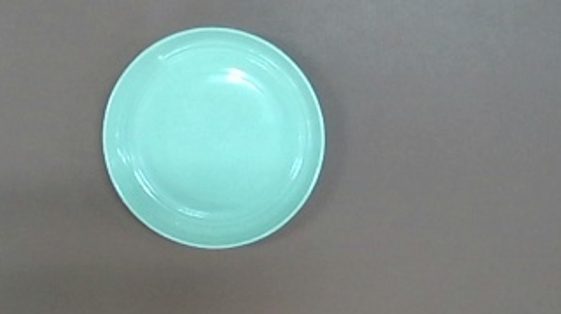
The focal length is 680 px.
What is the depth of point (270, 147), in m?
0.626
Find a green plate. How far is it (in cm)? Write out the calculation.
Location: (215, 136)
Opposite edges: (102, 138), (324, 138)
Size in the image = 324 - 102 = 222 px
Actual size ~ 19.9 cm
Distance = focal length * actual size / size in the image = 680 * 19.9 / 222 = 61.0 cm
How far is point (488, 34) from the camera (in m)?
0.607
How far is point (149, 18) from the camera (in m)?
0.614
